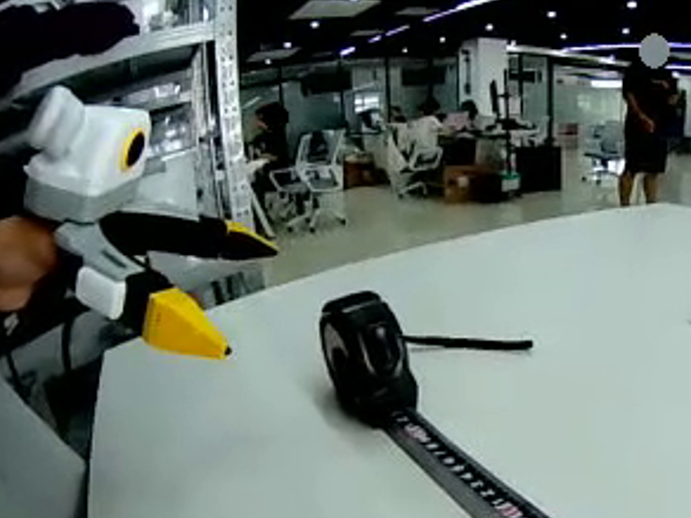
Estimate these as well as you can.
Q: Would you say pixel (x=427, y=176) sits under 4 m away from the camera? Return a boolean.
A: False
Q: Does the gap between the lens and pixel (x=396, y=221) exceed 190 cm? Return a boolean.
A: True
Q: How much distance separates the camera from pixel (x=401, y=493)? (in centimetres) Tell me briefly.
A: The depth of pixel (x=401, y=493) is 28.1 cm.
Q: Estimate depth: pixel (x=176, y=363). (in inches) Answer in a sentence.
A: In this image, the depth of pixel (x=176, y=363) is roughly 21.2 in.
